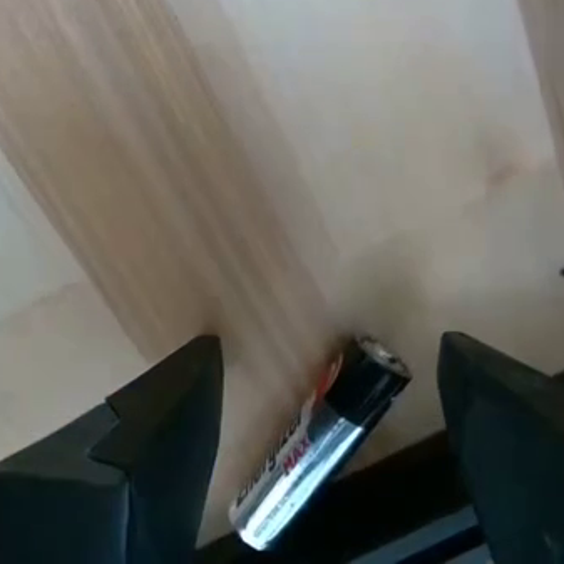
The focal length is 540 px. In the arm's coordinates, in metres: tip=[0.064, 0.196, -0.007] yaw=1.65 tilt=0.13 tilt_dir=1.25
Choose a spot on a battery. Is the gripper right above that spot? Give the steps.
Battery: pixel (365, 377)
Spot straight below the gripper: (332, 357)
Error right in the image ≈ 0.003 m
Error up in the image ≈ 0.005 m (measured parallel to the ground, though from here the point appears below the landing spot)
Image right, in the arm's axes = (cos(yaw), sin(yaw)) = (cos(1.65), sin(1.65)) = (-0.079, 0.997)
Image up, in the arm's axes = (-sin(yaw), cos(yaw)) = (-0.997, -0.079)
Move = error right * image right + error up * image up = 0.003 * (-0.079, 0.997) + 0.005 * (-0.997, -0.079) = (-0.005, 0.003) m
Goal = tip + move = (0.064, 0.196) + (-0.005, 0.003) = (0.059, 0.199) m
Length of the move = sqrt((-0.005)^2 + 0.003^2) = 0.006 m
Lined up (within 0.02 m)? 0.006 < 0.02, so yes
